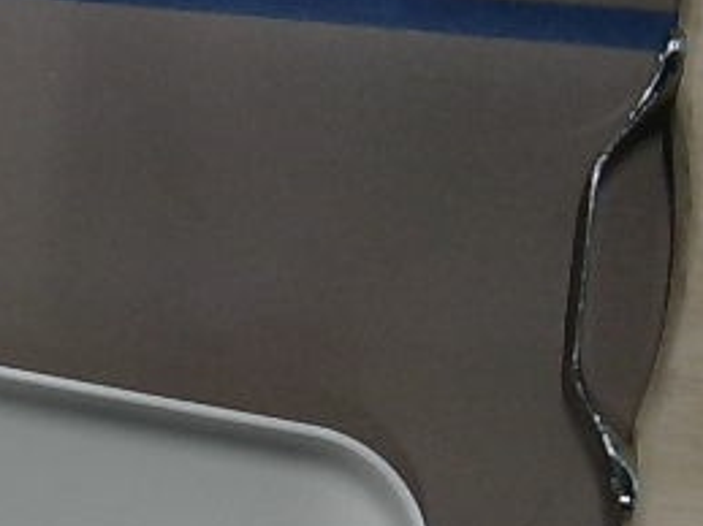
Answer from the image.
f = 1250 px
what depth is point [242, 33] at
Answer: 32.8 centimeters
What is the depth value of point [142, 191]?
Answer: 32.7 centimeters
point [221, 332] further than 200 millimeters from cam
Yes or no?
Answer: yes
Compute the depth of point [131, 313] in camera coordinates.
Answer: 32.5 centimeters
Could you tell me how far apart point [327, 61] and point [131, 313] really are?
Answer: 8.2 centimeters
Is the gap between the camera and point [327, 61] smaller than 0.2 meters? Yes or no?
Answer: no
